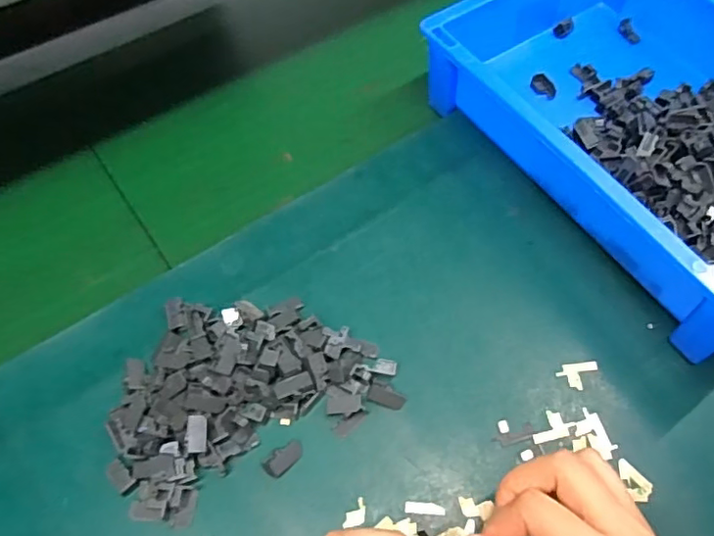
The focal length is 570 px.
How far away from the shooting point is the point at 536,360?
1.130ft

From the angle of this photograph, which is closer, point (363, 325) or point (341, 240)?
point (363, 325)

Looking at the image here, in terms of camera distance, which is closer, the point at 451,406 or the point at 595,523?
the point at 595,523

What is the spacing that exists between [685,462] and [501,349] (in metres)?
0.13

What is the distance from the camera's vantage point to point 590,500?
0.24 meters

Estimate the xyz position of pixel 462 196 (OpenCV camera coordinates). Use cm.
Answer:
(7.8, -5.1, 40.6)

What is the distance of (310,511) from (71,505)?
0.13 meters

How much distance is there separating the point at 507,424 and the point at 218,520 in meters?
0.17

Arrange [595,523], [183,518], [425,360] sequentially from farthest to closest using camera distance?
[425,360] → [183,518] → [595,523]

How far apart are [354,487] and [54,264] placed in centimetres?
25.8

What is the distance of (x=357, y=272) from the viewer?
37.9cm

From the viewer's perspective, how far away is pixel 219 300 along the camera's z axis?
37.3cm

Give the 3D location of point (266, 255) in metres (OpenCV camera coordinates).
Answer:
(-0.058, -0.008, 0.390)

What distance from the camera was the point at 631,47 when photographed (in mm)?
471

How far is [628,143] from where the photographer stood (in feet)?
1.30

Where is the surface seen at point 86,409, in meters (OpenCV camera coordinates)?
(-0.153, 0.082, 0.345)

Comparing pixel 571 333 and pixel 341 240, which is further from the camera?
pixel 341 240

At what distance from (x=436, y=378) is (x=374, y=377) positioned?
0.04m

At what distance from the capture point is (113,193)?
44.1 cm

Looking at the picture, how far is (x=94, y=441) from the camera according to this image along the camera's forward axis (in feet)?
1.10

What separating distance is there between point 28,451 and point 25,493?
2.3cm

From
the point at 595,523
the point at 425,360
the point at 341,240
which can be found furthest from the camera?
the point at 341,240

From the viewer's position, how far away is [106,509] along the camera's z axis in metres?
0.32
